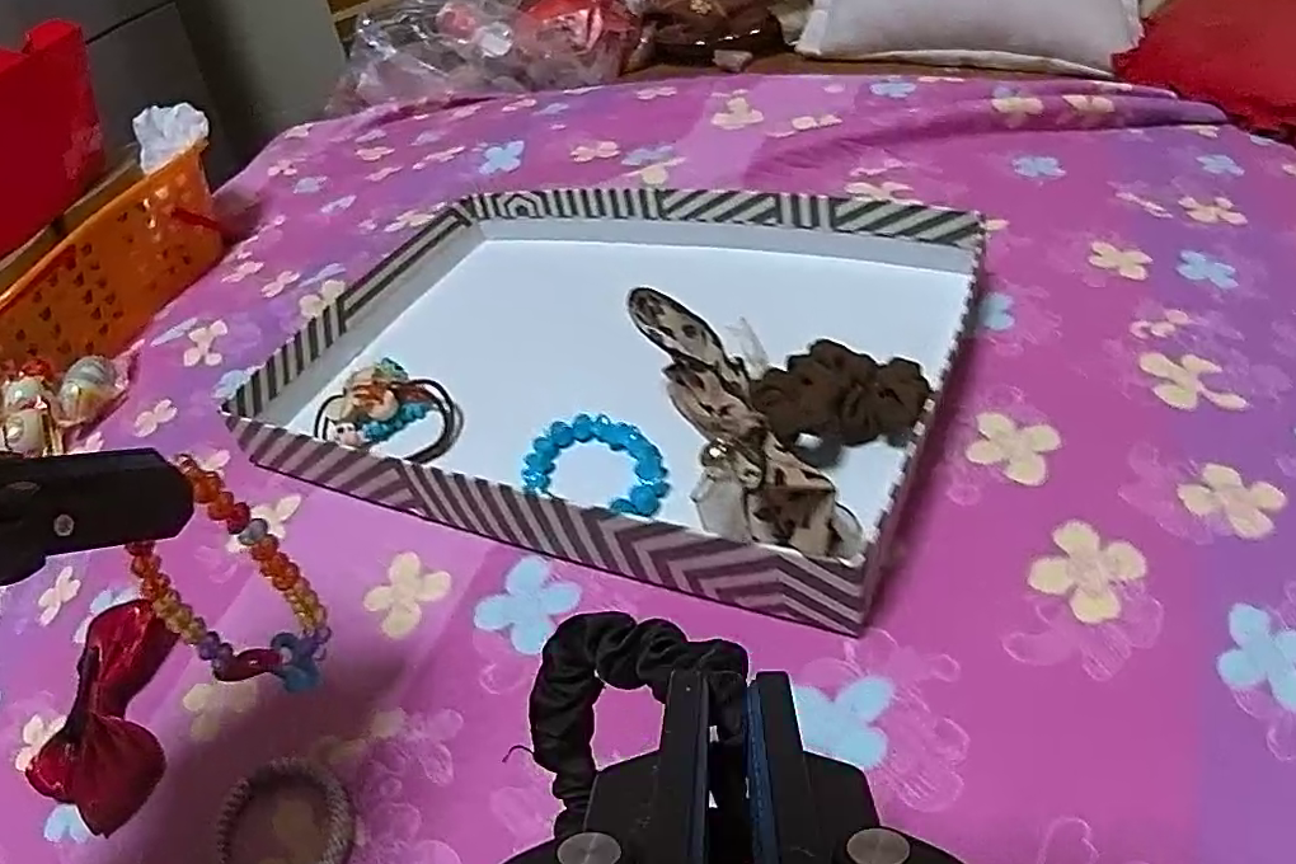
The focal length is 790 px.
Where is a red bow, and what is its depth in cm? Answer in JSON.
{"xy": [98, 762], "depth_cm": 22.8}
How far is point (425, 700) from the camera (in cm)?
25.0
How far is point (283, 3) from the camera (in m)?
1.258
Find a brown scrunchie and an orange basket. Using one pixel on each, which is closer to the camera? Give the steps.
Brown scrunchie: pixel (831, 390), depth ≈ 27.5 cm
Orange basket: pixel (90, 281), depth ≈ 49.8 cm
Comparison: 27.5 < 49.8
Closer: brown scrunchie
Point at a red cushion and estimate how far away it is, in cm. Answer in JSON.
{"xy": [1262, 46], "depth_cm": 50.8}
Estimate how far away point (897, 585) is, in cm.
25.2
